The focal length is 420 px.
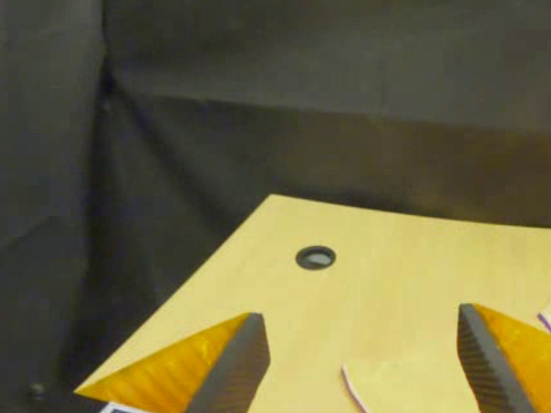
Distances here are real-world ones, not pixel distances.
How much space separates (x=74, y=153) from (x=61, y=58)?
235 mm

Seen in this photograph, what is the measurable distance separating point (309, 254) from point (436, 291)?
19.8cm

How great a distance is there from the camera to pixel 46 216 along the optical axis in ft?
2.657

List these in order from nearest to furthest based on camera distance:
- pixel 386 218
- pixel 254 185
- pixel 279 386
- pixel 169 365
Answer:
pixel 169 365 < pixel 279 386 < pixel 386 218 < pixel 254 185

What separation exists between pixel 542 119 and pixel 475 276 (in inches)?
11.02

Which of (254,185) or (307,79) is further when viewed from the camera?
(254,185)

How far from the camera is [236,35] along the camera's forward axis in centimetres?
68.4

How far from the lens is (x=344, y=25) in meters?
0.583

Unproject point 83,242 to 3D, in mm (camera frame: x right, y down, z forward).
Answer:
(-454, 114, 907)

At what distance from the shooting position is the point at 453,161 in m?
0.605

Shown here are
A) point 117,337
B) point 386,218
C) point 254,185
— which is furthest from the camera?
point 117,337

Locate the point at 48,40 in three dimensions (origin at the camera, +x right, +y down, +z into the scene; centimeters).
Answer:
(-50.8, -35.9, 72.8)

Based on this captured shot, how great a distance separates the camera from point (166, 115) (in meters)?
0.849

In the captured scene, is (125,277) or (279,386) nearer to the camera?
(279,386)

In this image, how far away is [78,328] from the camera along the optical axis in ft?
2.952

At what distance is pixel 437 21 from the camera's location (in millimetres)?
509

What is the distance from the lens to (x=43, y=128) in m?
0.771

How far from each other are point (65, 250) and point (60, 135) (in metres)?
0.286

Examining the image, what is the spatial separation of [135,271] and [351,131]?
0.732 meters

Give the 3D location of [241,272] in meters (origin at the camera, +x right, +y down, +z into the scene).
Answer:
(-0.052, 0.111, 0.603)

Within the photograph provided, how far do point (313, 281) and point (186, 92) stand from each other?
493 mm

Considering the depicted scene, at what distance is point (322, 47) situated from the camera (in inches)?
24.26
